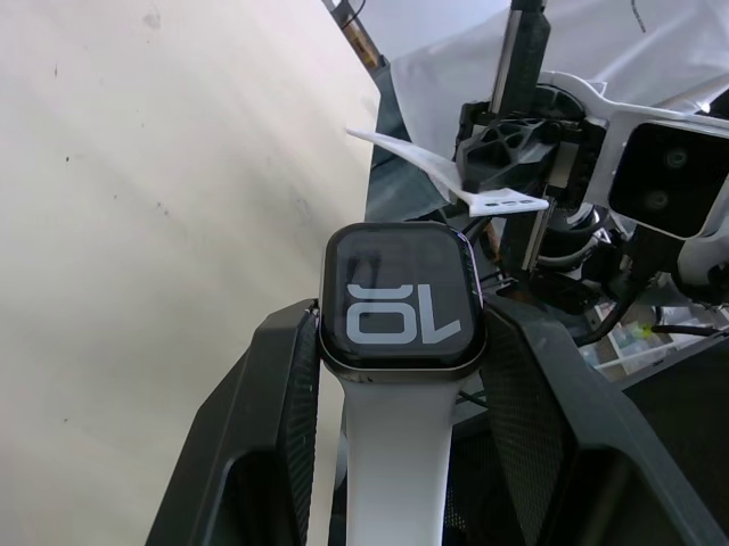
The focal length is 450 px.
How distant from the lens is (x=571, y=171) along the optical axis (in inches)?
6.89

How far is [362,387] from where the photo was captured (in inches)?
3.60

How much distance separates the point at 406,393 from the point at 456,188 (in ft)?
0.223

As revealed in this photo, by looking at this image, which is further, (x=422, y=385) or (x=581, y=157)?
(x=581, y=157)

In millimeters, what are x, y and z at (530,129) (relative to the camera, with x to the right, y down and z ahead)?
(58, -49, 152)

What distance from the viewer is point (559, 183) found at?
174mm

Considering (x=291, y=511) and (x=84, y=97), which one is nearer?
(x=291, y=511)

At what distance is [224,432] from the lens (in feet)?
0.201

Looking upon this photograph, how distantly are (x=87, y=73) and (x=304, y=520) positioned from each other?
21.9 centimetres

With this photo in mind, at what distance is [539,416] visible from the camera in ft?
0.212

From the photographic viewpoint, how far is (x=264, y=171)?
0.966 feet

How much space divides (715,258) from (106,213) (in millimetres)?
317

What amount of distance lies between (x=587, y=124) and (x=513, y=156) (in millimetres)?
55

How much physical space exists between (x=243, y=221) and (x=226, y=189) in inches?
0.80

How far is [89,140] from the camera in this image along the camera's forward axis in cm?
18.7

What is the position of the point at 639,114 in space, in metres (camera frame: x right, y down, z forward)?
(0.108, -0.061, 0.171)

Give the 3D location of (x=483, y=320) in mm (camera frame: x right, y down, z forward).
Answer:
(25, 10, 92)

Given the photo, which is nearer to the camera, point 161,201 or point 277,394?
point 277,394

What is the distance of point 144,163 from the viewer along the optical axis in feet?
0.681

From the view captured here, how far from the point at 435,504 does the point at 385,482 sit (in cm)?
1.2

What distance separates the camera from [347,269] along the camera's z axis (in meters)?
0.099

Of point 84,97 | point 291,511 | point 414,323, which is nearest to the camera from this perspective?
point 291,511

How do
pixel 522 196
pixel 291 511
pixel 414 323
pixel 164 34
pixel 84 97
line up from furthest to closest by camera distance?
pixel 164 34 > pixel 84 97 > pixel 522 196 > pixel 414 323 > pixel 291 511
